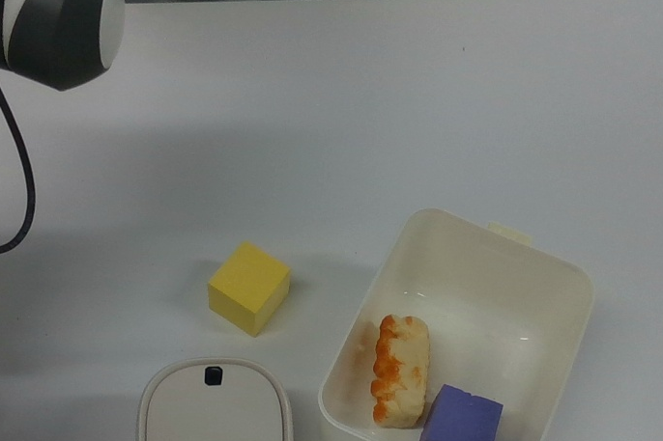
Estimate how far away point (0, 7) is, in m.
0.563
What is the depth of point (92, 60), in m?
0.592
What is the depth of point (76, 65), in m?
0.589
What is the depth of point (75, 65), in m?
0.589
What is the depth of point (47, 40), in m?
0.569
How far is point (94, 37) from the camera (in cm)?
57.9
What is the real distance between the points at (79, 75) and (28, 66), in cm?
3.5
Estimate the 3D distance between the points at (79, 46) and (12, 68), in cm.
6.2
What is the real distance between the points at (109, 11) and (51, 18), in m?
0.041
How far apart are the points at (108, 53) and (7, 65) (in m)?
0.072
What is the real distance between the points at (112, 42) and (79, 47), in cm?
2.8
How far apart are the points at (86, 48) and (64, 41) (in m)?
0.017
